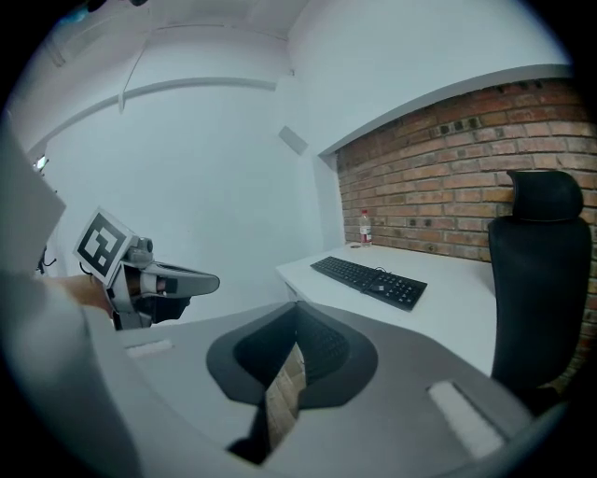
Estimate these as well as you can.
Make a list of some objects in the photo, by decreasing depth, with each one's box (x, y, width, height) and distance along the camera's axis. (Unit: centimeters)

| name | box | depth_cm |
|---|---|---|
| clear plastic bottle | [359, 209, 13, 37] | 77.8 |
| black keyboard | [311, 257, 116, 54] | 30.9 |

